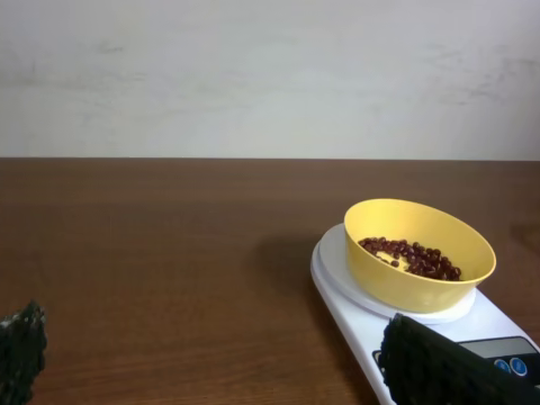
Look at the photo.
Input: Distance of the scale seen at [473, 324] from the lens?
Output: approx. 310 mm
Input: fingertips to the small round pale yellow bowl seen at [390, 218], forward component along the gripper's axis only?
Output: approx. 250 mm
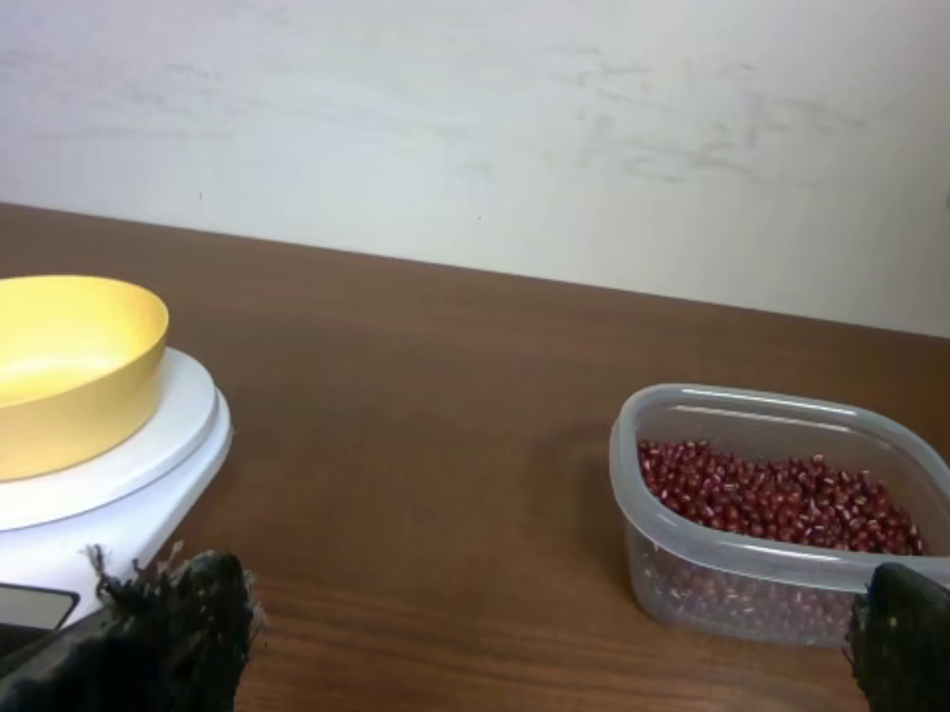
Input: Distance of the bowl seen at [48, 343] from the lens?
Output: approx. 328 mm
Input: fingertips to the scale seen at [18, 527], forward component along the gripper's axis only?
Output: approx. 133 mm
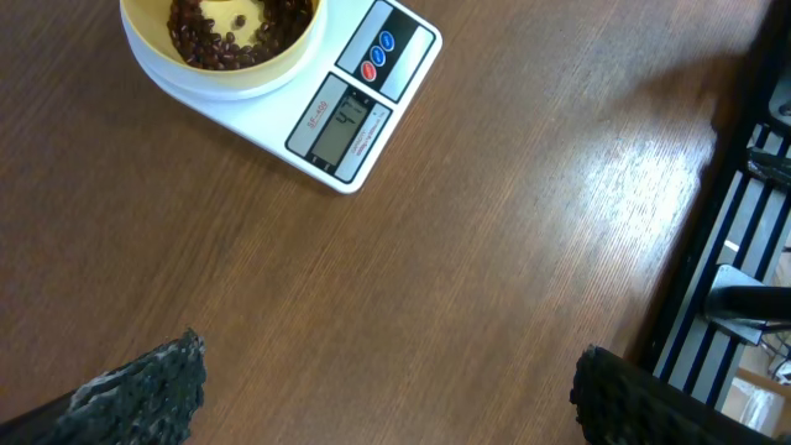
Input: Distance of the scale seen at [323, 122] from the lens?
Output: approx. 297 mm
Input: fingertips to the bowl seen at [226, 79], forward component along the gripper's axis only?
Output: approx. 187 mm
